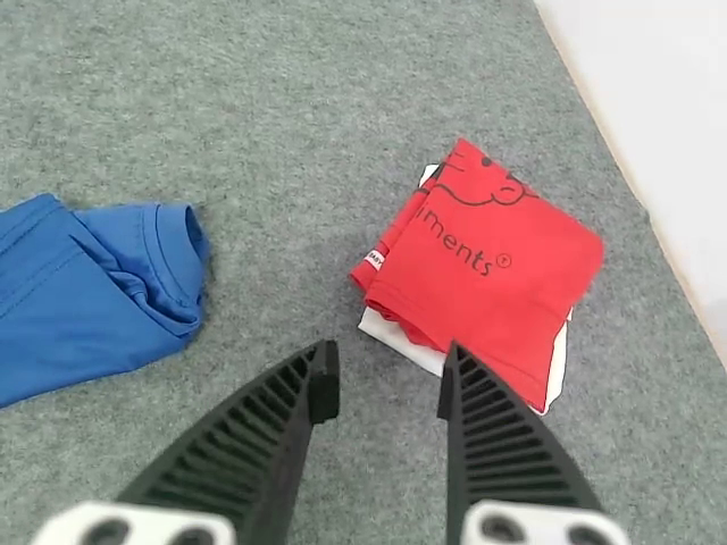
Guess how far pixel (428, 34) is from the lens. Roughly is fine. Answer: ~52cm
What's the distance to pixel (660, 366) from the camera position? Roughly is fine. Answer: ~43cm
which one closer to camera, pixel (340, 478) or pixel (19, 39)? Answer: Pixel (340, 478)
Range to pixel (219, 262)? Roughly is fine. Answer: ~35cm
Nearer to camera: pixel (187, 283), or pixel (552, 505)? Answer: Pixel (552, 505)
